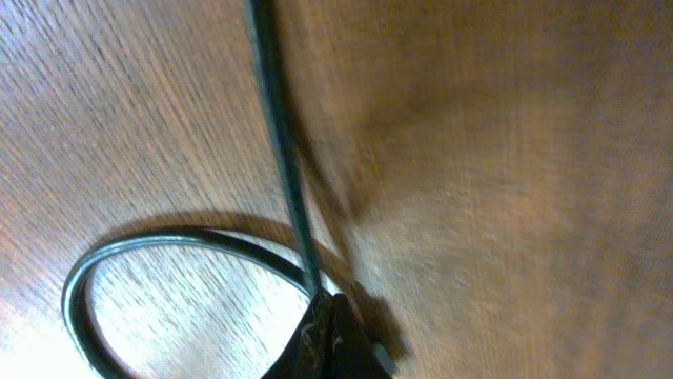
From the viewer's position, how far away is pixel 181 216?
11.0 centimetres

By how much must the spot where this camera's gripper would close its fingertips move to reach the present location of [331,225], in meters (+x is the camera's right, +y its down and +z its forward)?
(-0.001, -0.023, 0.011)

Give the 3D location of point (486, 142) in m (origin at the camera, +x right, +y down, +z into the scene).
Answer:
(0.039, -0.012, 0.089)

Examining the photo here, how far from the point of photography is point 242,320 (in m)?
0.132

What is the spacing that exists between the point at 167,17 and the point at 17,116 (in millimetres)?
58

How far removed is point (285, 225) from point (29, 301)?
11.9cm

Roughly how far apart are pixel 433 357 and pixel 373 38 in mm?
117

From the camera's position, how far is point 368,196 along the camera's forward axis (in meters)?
0.100

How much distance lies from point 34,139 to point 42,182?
0.60 inches

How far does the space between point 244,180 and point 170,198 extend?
0.085 feet

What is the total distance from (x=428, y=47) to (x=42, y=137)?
4.43 inches

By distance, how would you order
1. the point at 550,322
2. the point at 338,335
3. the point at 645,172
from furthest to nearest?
the point at 550,322
the point at 645,172
the point at 338,335

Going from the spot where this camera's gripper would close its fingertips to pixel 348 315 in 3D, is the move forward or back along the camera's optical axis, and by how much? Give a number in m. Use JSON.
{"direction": "back", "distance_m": 0.017}

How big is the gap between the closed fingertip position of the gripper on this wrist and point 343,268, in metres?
0.021

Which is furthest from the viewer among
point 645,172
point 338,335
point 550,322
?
point 550,322

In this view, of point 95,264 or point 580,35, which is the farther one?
point 95,264

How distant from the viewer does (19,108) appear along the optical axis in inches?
3.81

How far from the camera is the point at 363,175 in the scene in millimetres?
97

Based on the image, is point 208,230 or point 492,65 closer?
point 492,65

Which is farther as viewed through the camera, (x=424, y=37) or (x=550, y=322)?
(x=550, y=322)

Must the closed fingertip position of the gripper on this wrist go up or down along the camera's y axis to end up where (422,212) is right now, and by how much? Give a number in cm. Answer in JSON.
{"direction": "up", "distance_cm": 2.7}

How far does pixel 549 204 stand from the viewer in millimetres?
96

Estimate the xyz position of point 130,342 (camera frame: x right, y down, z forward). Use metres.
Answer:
(-0.089, 0.066, 0.146)

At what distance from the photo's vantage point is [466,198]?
0.098 meters

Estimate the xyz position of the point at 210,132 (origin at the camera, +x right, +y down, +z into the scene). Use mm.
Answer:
(-35, -16, 95)

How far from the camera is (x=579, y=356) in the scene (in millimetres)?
125

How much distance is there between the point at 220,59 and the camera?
0.279 feet
